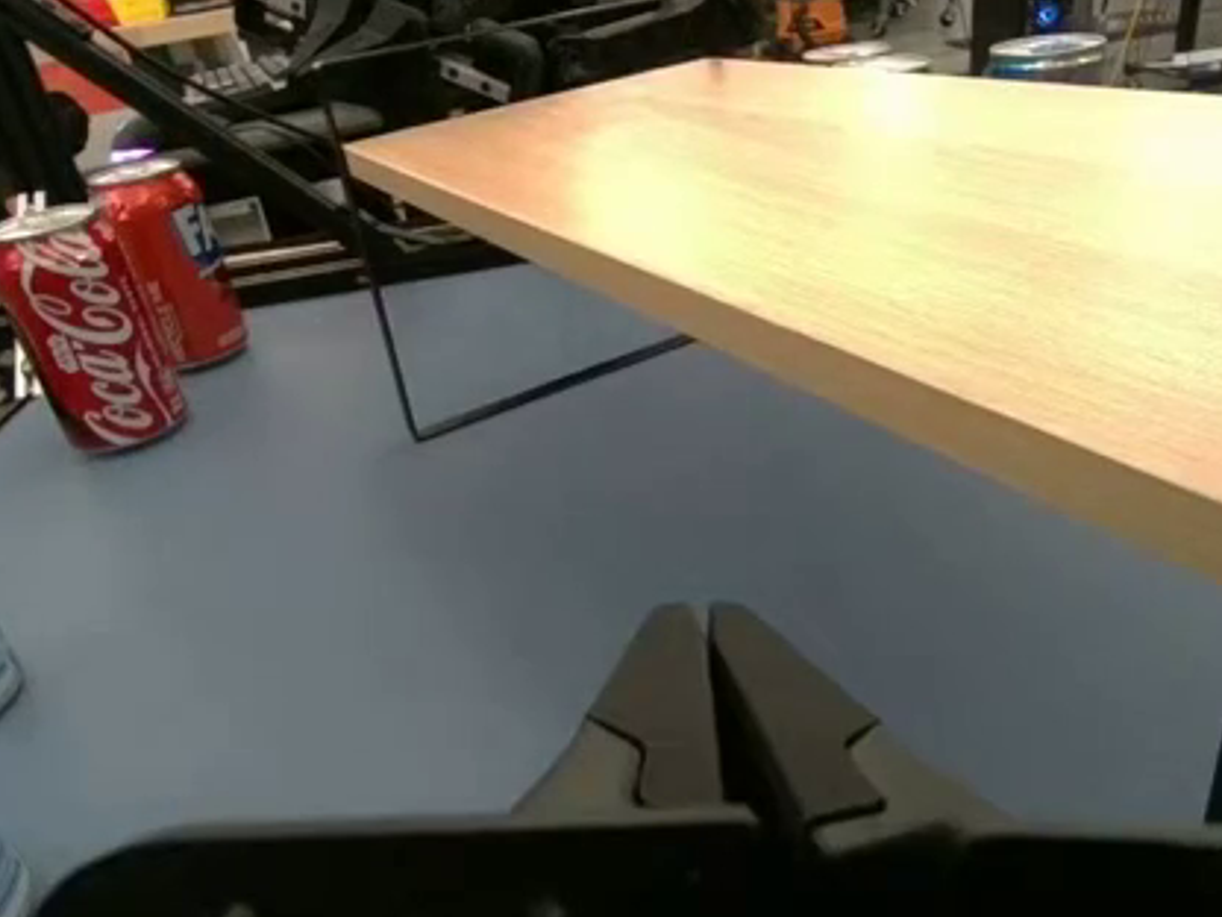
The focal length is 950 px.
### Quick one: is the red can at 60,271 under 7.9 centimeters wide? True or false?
true

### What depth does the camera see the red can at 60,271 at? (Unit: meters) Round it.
0.49

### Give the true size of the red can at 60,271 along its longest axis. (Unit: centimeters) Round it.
13

